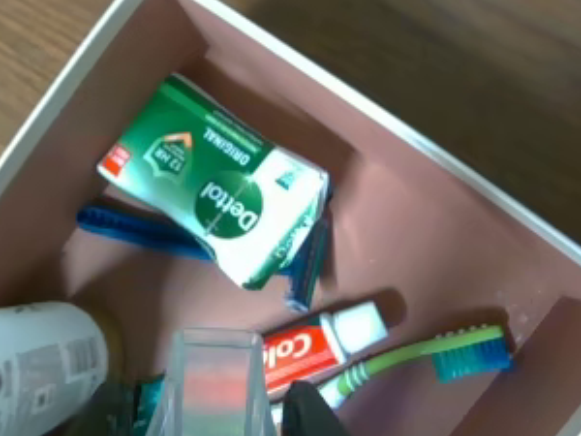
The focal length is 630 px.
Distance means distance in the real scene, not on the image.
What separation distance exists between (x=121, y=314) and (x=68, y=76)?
0.429 feet

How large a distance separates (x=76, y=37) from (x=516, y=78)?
0.678 feet

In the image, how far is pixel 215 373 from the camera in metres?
0.09

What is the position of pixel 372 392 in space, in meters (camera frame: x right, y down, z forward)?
(0.034, 0.075, 0.278)

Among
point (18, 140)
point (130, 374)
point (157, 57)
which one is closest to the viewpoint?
point (18, 140)

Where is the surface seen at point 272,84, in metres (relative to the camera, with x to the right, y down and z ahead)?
(-0.009, -0.059, 0.277)

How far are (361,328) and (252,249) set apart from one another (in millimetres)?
55

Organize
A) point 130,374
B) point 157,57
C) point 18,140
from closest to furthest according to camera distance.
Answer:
point 18,140, point 157,57, point 130,374

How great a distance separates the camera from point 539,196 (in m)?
0.28

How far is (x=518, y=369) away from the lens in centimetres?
26.0

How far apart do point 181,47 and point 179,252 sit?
0.09 m

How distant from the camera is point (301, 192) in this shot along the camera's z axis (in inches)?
9.73

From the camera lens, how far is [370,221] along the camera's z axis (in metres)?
0.28

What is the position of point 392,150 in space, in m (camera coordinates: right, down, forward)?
(0.036, -0.025, 0.236)

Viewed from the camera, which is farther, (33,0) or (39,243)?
(33,0)

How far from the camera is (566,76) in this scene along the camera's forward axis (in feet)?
0.92

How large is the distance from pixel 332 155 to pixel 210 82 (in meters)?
0.07

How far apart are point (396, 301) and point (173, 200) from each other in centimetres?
10.5

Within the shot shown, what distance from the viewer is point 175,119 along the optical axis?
10.22 inches

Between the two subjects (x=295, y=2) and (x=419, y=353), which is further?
(x=295, y=2)

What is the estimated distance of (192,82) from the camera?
0.962 feet

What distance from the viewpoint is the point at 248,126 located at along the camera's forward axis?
264 mm

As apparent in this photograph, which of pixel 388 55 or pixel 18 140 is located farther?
pixel 388 55
